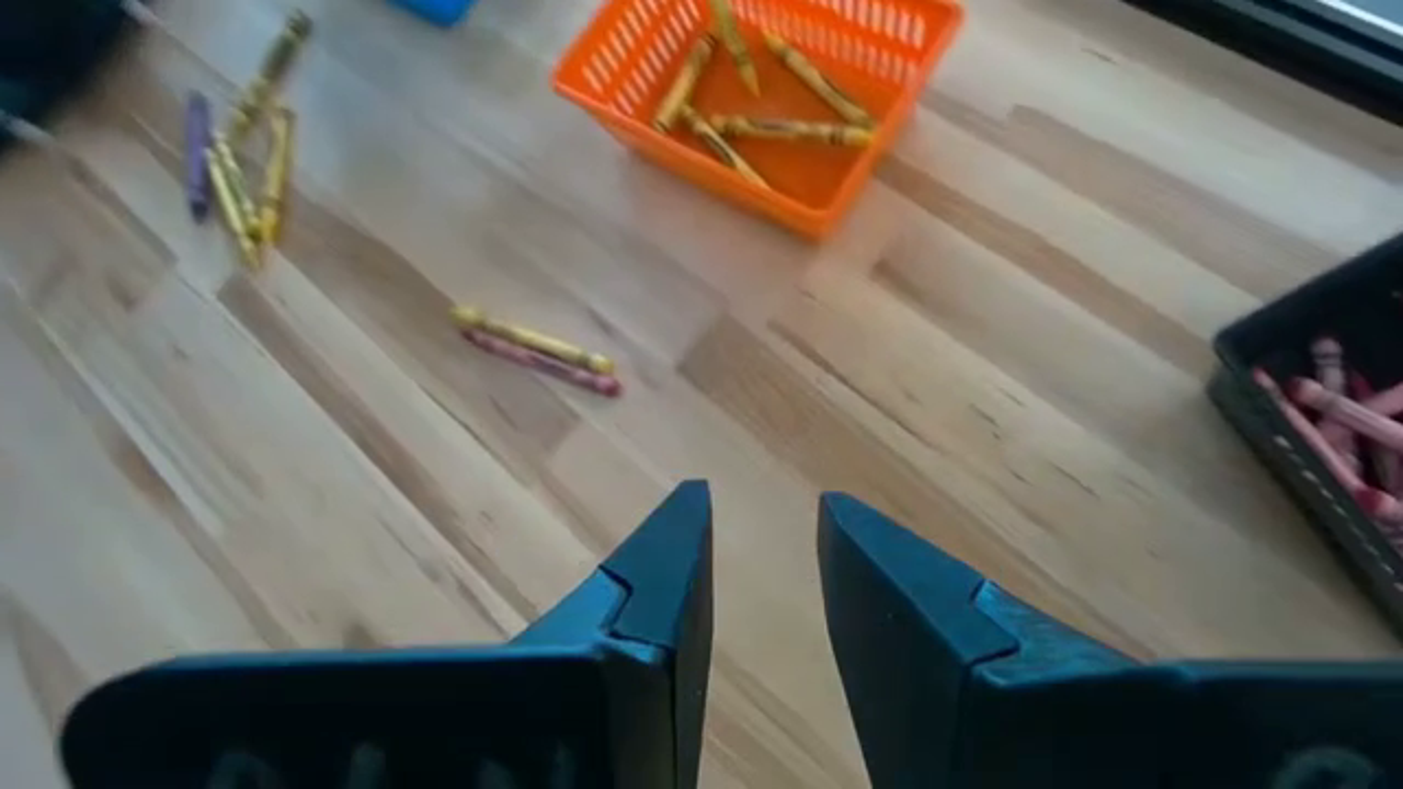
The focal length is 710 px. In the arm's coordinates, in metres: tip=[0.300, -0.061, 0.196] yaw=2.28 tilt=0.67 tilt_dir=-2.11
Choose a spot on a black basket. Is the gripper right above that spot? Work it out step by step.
Black basket: pixel (1347, 305)
Where the gripper would land: (856, 565)
Offset right in the picture ≈ 0.191 m
Offset up in the picture ≈ 0.095 m
Picture right, in the arm's axes = (cos(yaw), sin(yaw)) = (cos(2.28), sin(2.28)) = (-0.651, 0.759)
Picture up, in the arm's axes = (-sin(yaw), cos(yaw)) = (-0.759, -0.651)
Move = offset right · picture right + offset up · picture up = 0.191 · (-0.651, 0.759) + 0.095 · (-0.759, -0.651) = (-0.196, 0.083) m
Target = tip + move = (0.300, -0.061) + (-0.196, 0.083) = (0.104, 0.022) m
Length of the move = √((-0.196)² + 0.083²) = 0.213 m
Lined up (within 0.02 m)? 0.213 ≥ 0.02, so no
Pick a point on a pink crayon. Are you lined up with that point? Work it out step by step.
Pink crayon: pixel (601, 384)
Where the gripper would land: (856, 565)
Offset right in the picture ≈ -0.116 m
Offset up in the picture ≈ 0.085 m
Picture right, in the arm's axes = (cos(yaw), sin(yaw)) = (cos(2.28), sin(2.28)) = (-0.651, 0.759)
Picture up, in the arm's axes = (-sin(yaw), cos(yaw)) = (-0.759, -0.651)
Move = offset right · picture right + offset up · picture up = -0.116 · (-0.651, 0.759) + 0.085 · (-0.759, -0.651) = (0.011, -0.143) m
Target = tip + move = (0.300, -0.061) + (0.011, -0.143) = (0.311, -0.204) m
Length of the move = √(0.011² + (-0.143)²) = 0.143 m
Lined up (within 0.02 m)? 0.143 ≥ 0.02, so no
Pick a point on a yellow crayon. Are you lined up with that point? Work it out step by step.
Yellow crayon: pixel (785, 53)
Where the gripper would land: (856, 565)
Offset right in the picture ≈ -0.022 m
Offset up in the picture ≈ 0.251 m
Picture right, in the arm's axes = (cos(yaw), sin(yaw)) = (cos(2.28), sin(2.28)) = (-0.651, 0.759)
Picture up, in the arm's axes = (-sin(yaw), cos(yaw)) = (-0.759, -0.651)
Move = offset right · picture right + offset up · picture up = -0.022 · (-0.651, 0.759) + 0.251 · (-0.759, -0.651) = (-0.176, -0.180) m
Target = tip + move = (0.300, -0.061) + (-0.176, -0.180) = (0.124, -0.241) m
Length of the move = √((-0.176)² + (-0.180)²) = 0.252 m
Lined up (within 0.02 m)? 0.252 ≥ 0.02, so no
